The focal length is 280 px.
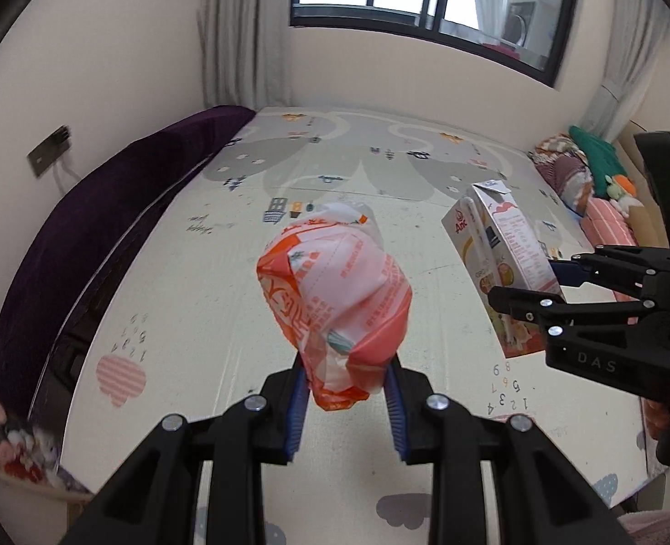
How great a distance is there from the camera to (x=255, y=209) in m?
0.729

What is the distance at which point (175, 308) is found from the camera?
0.529m

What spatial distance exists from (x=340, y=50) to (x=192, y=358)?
145.5 cm

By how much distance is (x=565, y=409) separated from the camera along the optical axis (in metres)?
0.407

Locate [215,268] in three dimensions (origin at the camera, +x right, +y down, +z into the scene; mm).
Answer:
(-271, -10, 600)

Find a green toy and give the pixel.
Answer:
(603, 159)

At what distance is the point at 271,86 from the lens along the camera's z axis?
122.0cm

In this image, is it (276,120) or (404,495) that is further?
(276,120)

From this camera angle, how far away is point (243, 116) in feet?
3.716

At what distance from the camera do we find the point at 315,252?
0.103 m

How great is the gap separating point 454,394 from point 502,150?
4.400 ft

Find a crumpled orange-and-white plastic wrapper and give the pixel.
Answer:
[336, 295]

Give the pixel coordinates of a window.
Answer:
(428, 20)

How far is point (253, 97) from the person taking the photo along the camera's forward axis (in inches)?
48.14

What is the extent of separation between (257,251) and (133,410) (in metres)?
0.445

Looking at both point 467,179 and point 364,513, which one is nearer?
point 364,513

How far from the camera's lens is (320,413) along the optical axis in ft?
1.391

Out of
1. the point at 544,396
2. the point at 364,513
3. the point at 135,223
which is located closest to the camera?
the point at 364,513

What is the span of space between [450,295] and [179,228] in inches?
28.13

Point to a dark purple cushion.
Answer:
(99, 231)

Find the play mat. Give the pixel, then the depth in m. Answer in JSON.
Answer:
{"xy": [199, 276], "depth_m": 0.583}

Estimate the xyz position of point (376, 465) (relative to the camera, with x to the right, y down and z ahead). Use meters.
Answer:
(0.063, 0.308, 0.369)
